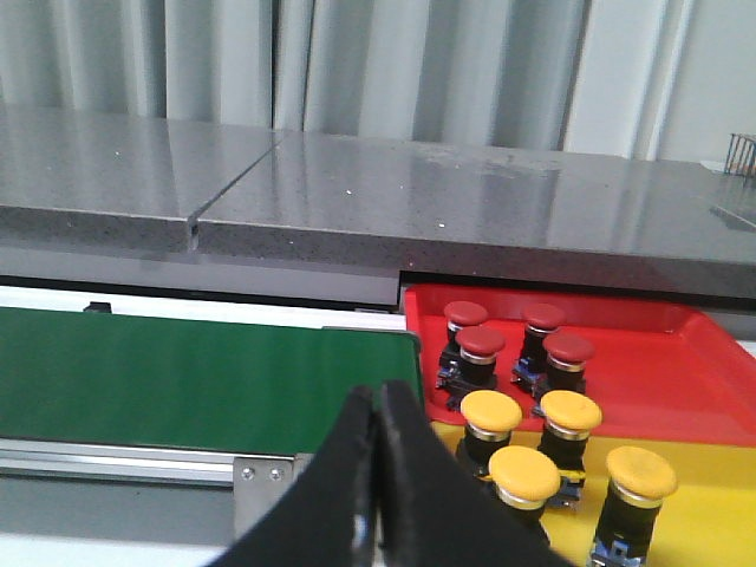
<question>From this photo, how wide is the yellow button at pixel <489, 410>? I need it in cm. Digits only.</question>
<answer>3.6</answer>
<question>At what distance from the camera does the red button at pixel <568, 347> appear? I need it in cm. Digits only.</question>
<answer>44.4</answer>
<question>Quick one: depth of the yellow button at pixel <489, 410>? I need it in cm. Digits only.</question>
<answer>36.5</answer>
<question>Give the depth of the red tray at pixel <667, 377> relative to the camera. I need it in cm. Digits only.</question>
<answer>56.1</answer>
